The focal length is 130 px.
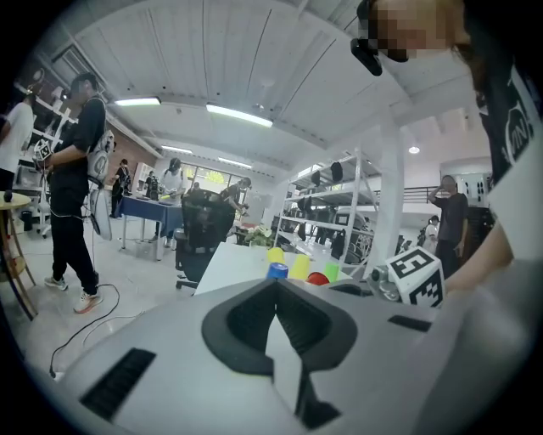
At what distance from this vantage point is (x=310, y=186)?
7.546 ft

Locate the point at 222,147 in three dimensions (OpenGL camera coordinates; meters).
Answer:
(-1.620, 2.222, -3.648)

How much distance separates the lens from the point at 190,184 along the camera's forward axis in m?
4.313

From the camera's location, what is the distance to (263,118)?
1.862 metres

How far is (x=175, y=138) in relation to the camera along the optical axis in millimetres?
3136

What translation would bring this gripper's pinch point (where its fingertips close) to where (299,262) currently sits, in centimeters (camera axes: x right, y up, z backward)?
(8.4, -11.2, -33.0)

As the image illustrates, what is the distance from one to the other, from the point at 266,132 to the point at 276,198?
2.652 metres

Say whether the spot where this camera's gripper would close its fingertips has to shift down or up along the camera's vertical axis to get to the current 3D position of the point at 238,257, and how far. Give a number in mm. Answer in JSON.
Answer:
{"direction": "down", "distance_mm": 113}

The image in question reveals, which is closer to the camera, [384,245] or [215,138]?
[384,245]

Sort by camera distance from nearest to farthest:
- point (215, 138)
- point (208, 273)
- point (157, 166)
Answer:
1. point (208, 273)
2. point (215, 138)
3. point (157, 166)

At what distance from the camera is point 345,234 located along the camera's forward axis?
1235 mm

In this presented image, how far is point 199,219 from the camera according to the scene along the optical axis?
3.929 feet

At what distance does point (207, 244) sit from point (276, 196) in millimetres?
3996

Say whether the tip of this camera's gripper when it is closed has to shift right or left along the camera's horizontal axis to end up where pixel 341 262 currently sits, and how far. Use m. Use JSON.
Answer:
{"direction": "right", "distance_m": 0.702}

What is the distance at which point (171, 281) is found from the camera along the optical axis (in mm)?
1168

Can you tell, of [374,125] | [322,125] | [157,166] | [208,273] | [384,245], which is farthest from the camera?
[157,166]

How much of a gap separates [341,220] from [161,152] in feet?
20.617

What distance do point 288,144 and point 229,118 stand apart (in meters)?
1.602

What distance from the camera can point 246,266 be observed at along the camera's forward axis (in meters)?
0.436

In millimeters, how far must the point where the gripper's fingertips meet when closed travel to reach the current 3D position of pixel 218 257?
408

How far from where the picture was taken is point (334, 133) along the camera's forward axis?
2.266 meters

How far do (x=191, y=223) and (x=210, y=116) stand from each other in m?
2.708

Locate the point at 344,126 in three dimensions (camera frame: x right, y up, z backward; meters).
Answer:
(1.358, 1.730, -1.957)

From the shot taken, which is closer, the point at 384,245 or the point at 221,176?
the point at 384,245

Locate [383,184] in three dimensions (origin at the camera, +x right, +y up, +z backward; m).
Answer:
(1.375, 0.401, -1.284)

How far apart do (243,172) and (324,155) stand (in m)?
3.012

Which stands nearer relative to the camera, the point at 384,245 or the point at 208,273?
the point at 208,273
